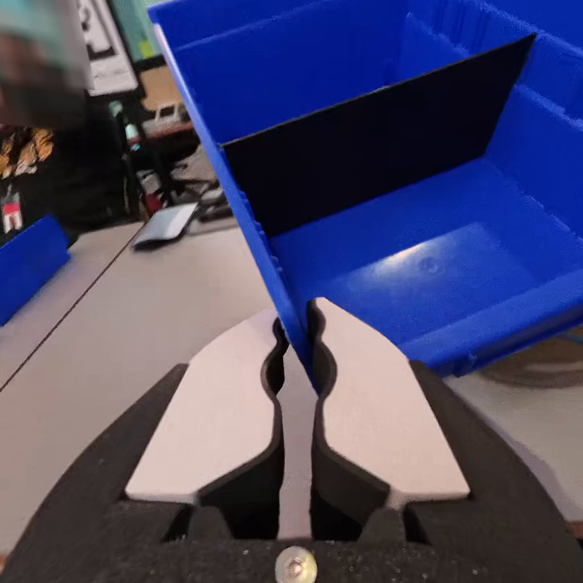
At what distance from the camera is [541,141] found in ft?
0.736

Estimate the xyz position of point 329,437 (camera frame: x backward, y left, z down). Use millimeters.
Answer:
(-69, -8, 32)

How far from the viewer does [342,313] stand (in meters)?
0.116

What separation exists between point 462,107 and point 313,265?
137mm

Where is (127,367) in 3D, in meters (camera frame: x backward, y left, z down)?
(-0.431, 0.208, 0.101)

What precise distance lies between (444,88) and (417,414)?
0.215 metres

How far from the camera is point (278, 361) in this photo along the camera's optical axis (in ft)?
0.326

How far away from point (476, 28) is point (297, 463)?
34.3 cm

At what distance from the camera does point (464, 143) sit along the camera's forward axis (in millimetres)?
255

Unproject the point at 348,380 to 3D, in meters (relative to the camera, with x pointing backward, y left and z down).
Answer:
(-0.085, -0.015, 0.024)

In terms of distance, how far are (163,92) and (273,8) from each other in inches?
109.85

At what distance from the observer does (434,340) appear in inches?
5.27

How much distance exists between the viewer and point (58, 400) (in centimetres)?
41.0

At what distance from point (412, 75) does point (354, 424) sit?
1.116ft

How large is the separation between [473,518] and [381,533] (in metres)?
0.017

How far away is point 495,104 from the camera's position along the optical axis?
0.786 ft

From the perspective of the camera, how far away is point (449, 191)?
25.7 cm

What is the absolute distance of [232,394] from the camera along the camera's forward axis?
0.268 ft
